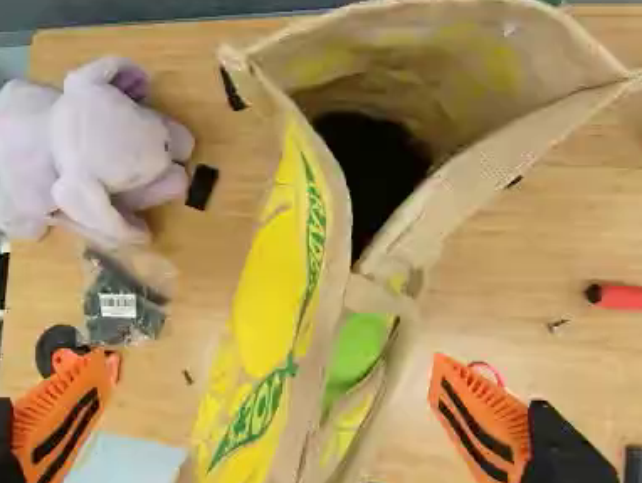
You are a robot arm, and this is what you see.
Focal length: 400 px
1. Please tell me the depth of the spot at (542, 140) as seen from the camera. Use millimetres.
219
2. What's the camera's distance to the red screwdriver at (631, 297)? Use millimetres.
481
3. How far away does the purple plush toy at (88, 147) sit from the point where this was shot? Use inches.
16.1
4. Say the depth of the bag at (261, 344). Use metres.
0.388
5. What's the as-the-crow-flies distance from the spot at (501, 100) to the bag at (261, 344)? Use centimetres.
28.1
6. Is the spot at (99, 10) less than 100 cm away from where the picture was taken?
yes
